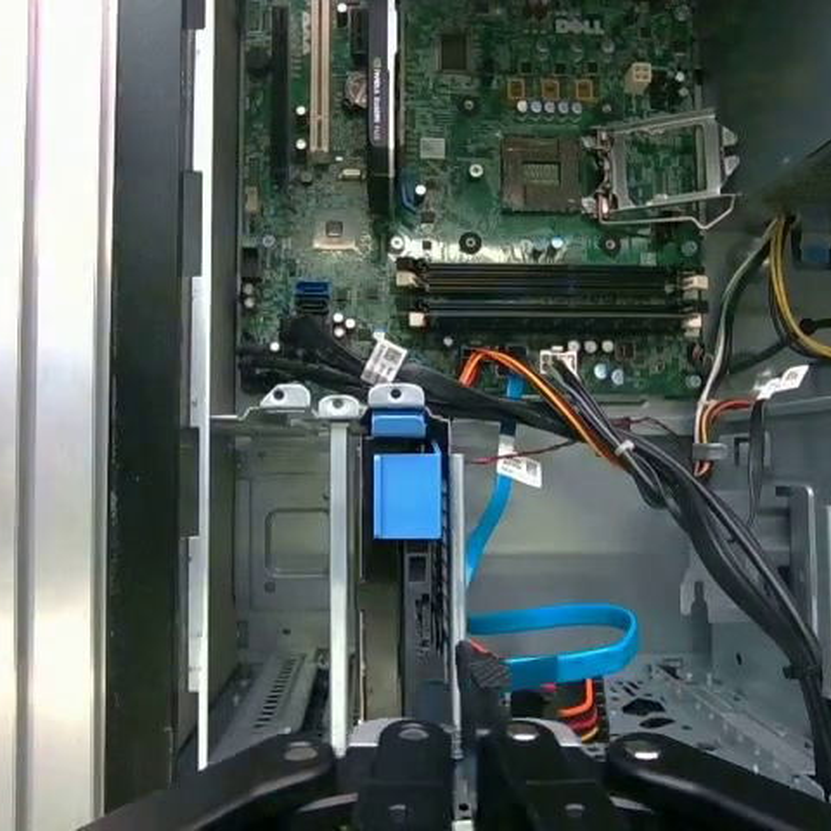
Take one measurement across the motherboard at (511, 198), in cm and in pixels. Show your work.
Actual span ≈ 22.0 cm
Opposite edges: (243, 198), (674, 198)
Span in pixels = 674 − 243 = 431 px
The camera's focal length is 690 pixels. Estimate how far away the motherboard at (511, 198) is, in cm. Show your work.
Depth = focal length × actual span / span in pixels = 690 × 22.0 / 431 = 35.2 cm
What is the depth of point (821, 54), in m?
0.28
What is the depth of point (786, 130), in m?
0.30
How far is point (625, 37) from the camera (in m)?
0.37
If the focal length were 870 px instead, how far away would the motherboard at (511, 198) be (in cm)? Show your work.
Depth = focal length × actual span / span in pixels = 870 × 22.0 / 431 = 44.4 cm
